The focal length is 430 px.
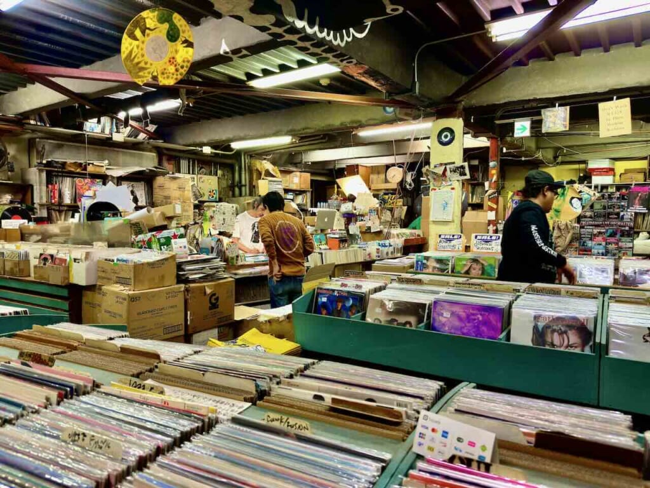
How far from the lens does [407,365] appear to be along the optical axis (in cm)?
172

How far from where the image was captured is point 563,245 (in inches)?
200

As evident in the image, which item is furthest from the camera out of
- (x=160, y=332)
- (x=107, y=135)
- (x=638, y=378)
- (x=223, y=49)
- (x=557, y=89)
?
(x=107, y=135)

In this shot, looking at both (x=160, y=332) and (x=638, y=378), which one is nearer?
(x=638, y=378)

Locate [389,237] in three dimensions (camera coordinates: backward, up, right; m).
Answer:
(-7.01, 0.11, 1.05)

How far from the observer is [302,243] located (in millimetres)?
4082

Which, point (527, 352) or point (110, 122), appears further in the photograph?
point (110, 122)

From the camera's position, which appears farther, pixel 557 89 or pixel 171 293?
pixel 557 89

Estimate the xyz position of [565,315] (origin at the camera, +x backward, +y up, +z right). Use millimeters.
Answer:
(-1608, -267, 899)

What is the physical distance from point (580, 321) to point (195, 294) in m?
2.54

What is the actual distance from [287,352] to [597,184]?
9173 mm

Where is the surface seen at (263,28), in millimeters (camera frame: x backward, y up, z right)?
(-3045, 1526, -434)

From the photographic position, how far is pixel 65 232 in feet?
15.4

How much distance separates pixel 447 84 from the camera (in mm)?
5523

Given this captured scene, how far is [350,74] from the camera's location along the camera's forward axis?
14.1 feet

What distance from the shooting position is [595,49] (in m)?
4.87

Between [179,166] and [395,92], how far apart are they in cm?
598

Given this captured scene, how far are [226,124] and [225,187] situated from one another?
226cm

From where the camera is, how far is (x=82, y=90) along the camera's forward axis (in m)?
5.43

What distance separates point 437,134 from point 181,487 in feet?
17.5

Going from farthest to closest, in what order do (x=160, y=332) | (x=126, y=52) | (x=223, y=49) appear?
(x=223, y=49)
(x=160, y=332)
(x=126, y=52)

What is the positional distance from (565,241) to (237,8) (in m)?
4.38

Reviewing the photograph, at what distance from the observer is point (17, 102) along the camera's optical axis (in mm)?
6324
